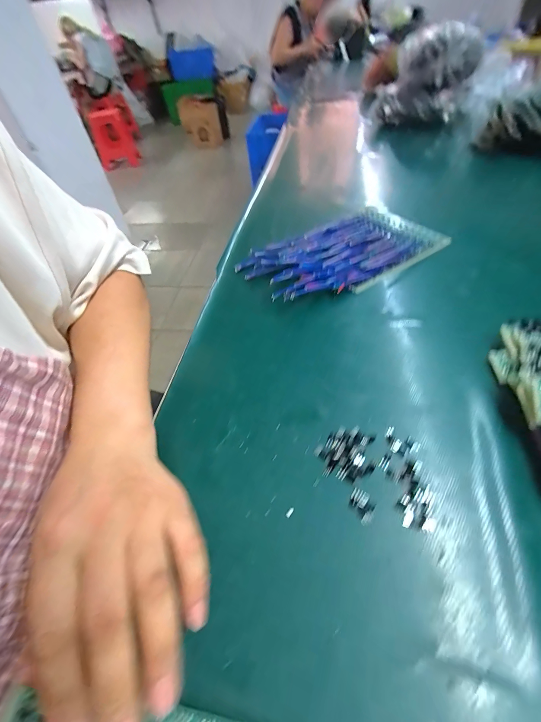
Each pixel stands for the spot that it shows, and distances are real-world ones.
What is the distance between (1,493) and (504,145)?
107.1 cm

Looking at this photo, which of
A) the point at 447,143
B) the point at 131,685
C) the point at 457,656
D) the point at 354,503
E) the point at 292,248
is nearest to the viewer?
the point at 131,685

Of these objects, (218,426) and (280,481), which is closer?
(280,481)

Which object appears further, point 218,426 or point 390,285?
point 390,285

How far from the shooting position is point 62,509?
0.169 meters

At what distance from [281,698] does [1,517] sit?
19.3 cm

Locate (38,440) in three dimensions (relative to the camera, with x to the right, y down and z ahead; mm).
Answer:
(-156, 53, 210)

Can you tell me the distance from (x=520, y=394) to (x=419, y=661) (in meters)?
0.207

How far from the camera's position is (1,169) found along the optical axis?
7.26 inches

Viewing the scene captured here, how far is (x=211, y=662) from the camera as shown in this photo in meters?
0.184

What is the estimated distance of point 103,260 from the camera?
0.282 metres

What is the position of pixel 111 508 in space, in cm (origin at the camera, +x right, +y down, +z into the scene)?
(-8.9, 8.2, 17.4)

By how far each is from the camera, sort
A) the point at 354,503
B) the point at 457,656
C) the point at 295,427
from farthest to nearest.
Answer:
the point at 295,427, the point at 354,503, the point at 457,656

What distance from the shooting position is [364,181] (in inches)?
69.62

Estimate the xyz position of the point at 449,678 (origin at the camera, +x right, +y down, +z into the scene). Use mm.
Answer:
(98, 174, 171)

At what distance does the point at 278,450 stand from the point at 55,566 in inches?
6.41

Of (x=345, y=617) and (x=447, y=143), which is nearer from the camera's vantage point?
(x=345, y=617)

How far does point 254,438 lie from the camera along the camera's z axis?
27.9 centimetres

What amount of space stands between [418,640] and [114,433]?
9.13 inches

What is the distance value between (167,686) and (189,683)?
5.1 centimetres

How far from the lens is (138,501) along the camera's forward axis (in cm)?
18.4

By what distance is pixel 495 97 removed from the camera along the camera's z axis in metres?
0.813

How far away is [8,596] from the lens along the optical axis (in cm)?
19.6
